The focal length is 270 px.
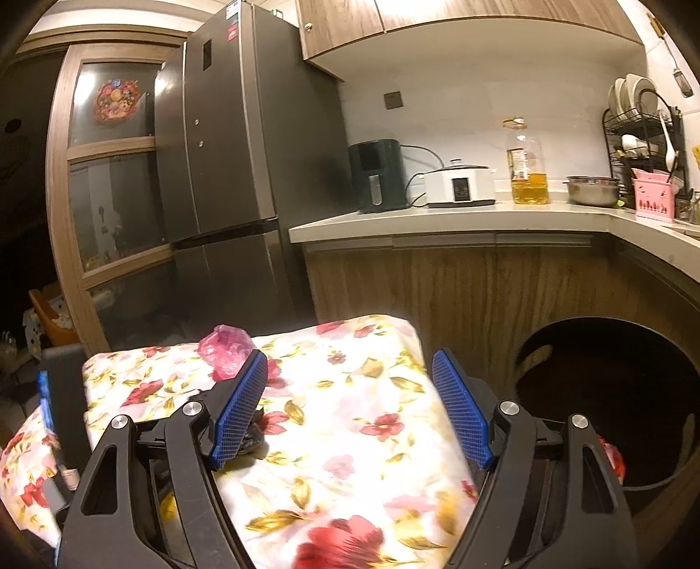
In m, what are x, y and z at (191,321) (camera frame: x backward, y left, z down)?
(-1.238, 0.820, 0.182)

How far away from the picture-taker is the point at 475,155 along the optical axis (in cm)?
100.8

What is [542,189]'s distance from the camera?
2.492ft

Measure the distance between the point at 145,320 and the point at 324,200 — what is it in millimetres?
1063

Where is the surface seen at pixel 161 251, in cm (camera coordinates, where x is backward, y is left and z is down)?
(-112.7, 94.5, -18.0)

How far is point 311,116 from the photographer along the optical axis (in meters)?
0.962

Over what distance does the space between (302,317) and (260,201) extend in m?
0.427

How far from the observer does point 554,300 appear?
59.0 cm

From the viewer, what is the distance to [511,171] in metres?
0.817

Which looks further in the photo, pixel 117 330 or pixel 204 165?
pixel 117 330

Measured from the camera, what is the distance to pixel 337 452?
8.76 inches

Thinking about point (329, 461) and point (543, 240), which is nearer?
point (329, 461)

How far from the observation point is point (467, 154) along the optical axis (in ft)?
3.356

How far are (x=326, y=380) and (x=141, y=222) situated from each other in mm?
1329

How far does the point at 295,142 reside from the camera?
2.907 ft

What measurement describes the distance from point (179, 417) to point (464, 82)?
1.411 meters

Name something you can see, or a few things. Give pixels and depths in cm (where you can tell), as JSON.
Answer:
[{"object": "dish rack", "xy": [643, 140]}, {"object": "steel bowl", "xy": [592, 190]}, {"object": "oil bottle", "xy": [527, 164], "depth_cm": 75.1}, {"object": "air fryer", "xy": [378, 174], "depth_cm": 99.8}, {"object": "tall fridge", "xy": [245, 174], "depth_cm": 75.0}, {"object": "dark round trash bin", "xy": [608, 394]}]

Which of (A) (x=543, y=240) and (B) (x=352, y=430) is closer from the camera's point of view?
(B) (x=352, y=430)
